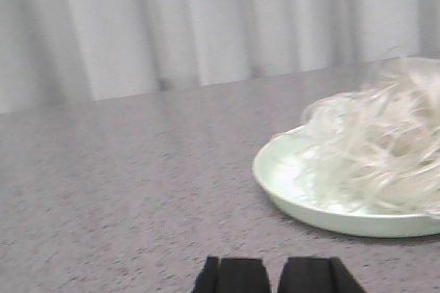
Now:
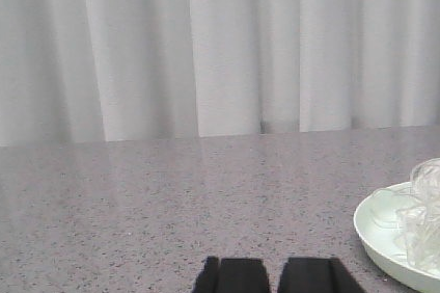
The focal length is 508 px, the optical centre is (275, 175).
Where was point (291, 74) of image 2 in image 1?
[184, 26]
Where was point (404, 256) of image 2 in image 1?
[305, 196]
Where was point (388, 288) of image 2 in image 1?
[293, 229]
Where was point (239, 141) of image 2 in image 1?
[137, 102]
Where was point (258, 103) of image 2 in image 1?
[153, 59]
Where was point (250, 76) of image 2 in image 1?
[140, 31]
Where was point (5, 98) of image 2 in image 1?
out of view
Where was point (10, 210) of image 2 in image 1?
out of view
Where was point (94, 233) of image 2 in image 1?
out of view
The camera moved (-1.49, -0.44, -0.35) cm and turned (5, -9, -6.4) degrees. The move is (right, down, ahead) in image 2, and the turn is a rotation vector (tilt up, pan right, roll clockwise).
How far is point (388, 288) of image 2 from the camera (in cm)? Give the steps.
In image 1: (293, 229)
Lens distortion: small
Without the rotation = (293, 229) rotated by (-5, 9, 6.4) degrees = (366, 282)
Shift in x = 366 - 388 = -22 px
Pixels from centre = 366 - 275 = 91 px
Depth = (focal length * move right - pixels from centre * move ahead) / shift = (508 * (-1.49) - 91 * (-0.35)) / (-22) = (-756.92 - (-31.85)) / (-22) = -725.07 / (-22) = 33.0 cm
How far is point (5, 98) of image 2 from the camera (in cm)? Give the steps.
In image 1: out of view, so can't triangulate
Depth by eye ~ 72.9 cm
